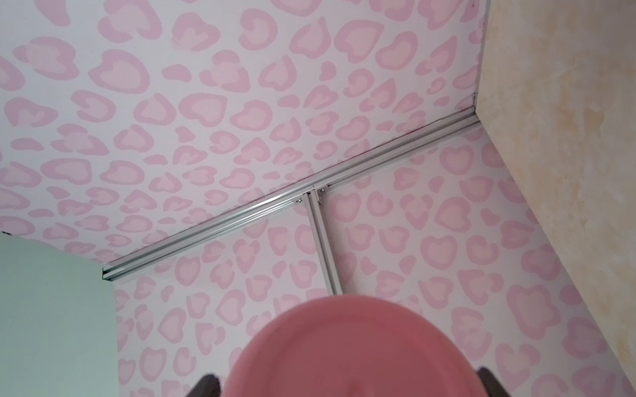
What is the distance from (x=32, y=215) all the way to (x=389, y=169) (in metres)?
0.718

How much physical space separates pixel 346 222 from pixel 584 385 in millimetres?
499

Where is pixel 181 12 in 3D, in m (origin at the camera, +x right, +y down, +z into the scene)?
(-0.166, -0.213, 0.432)

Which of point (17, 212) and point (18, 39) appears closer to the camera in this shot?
point (18, 39)

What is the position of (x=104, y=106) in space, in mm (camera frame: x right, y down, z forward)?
(-311, -126, 525)

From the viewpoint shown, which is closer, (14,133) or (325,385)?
(325,385)

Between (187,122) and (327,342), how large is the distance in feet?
1.858

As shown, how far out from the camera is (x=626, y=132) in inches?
11.92

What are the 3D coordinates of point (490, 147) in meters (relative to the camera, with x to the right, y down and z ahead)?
(0.374, -0.103, 0.715)

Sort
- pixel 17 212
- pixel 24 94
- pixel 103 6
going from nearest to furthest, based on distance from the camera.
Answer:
1. pixel 103 6
2. pixel 24 94
3. pixel 17 212

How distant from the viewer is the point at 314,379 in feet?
0.246

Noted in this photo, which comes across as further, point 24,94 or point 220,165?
point 220,165

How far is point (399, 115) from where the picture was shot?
690mm

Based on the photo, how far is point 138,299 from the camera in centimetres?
87.6

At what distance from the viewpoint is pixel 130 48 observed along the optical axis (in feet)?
1.505

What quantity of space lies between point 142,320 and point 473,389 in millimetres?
933

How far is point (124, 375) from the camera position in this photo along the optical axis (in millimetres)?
825

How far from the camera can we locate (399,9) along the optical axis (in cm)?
48.8

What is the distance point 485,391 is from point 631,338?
20.29 inches

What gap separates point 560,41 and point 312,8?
0.979 feet

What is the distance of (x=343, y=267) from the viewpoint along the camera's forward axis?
0.738 metres

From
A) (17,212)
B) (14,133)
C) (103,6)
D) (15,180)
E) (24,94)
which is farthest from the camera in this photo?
(17,212)

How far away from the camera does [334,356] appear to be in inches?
3.10
